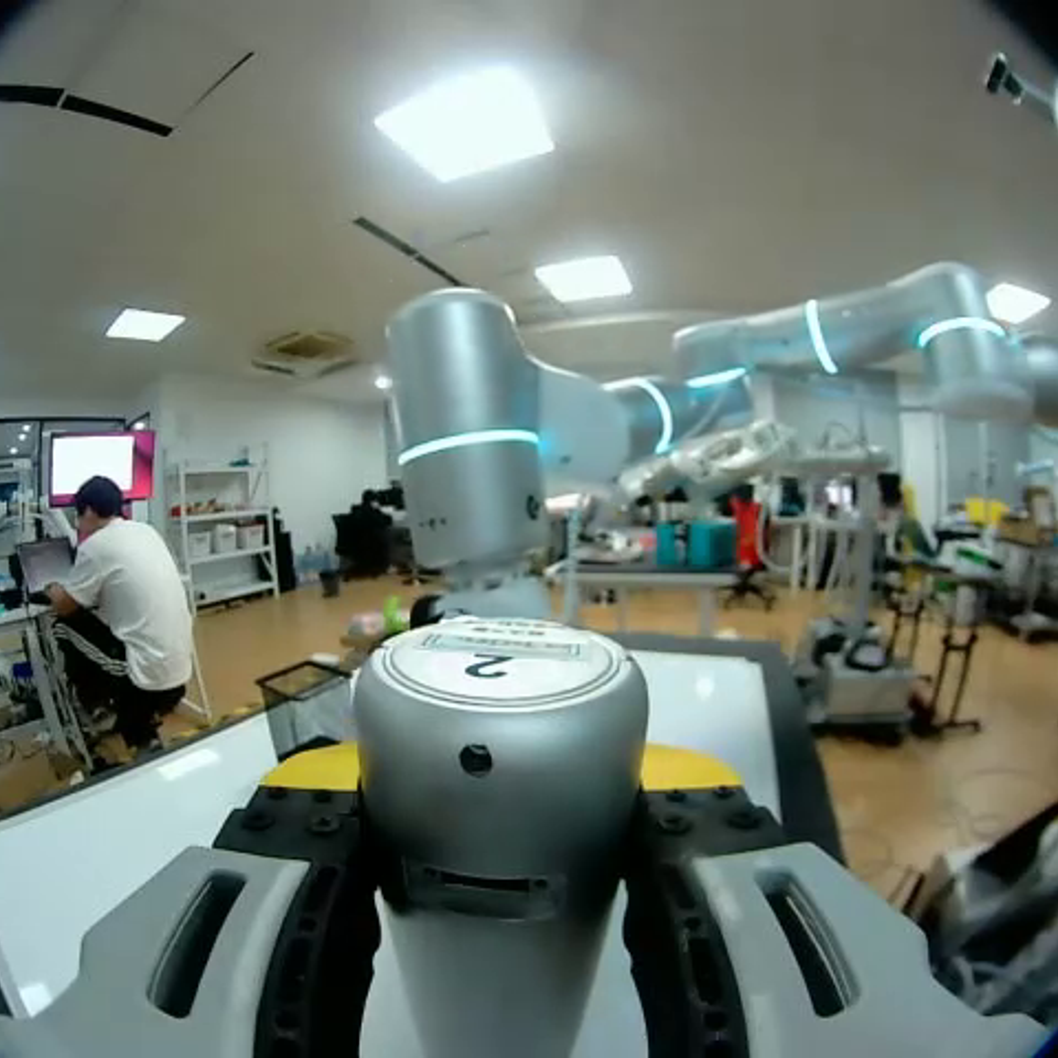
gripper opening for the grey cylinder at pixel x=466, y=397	0.098 m
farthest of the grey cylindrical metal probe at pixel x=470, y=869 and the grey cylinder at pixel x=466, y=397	the grey cylinder
